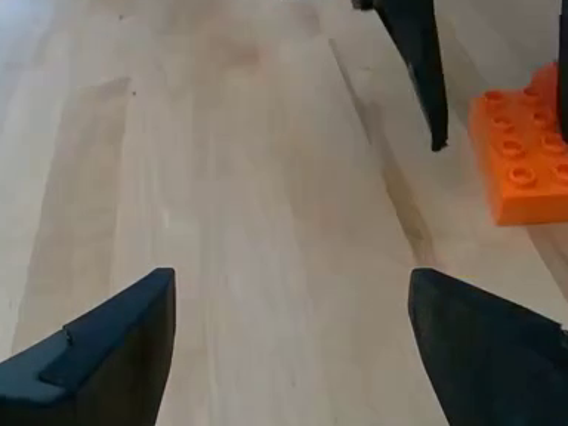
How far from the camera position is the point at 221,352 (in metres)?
0.195

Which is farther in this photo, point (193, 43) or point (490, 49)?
point (193, 43)

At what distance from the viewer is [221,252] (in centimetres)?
22.7

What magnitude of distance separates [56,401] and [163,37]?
350 millimetres

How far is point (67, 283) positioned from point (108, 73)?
0.590ft

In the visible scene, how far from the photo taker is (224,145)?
0.898ft

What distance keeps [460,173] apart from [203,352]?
0.144 meters

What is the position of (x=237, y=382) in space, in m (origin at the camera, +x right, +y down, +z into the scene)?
(-0.019, 0.066, 0.187)

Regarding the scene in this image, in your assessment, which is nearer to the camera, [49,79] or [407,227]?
[407,227]

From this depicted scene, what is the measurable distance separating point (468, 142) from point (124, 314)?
20.9cm

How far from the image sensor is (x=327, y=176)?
0.807 feet

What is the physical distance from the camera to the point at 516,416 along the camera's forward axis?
0.072 m

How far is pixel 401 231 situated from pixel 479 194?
0.132ft

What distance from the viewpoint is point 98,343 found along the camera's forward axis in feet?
0.225

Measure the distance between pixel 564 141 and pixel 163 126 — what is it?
0.693 ft

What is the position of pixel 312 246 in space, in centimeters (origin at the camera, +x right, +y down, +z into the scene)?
(1.3, 1.5, 22.1)

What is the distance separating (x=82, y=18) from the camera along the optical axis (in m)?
0.406

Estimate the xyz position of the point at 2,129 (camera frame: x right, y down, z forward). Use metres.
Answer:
(-0.199, -0.059, 0.322)

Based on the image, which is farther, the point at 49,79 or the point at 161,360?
the point at 49,79

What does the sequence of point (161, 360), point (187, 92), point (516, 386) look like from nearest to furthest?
point (516, 386)
point (161, 360)
point (187, 92)

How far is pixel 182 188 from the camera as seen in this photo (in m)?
0.258

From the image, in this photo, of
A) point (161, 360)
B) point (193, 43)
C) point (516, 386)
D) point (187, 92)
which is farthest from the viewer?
point (193, 43)

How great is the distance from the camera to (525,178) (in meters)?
0.203
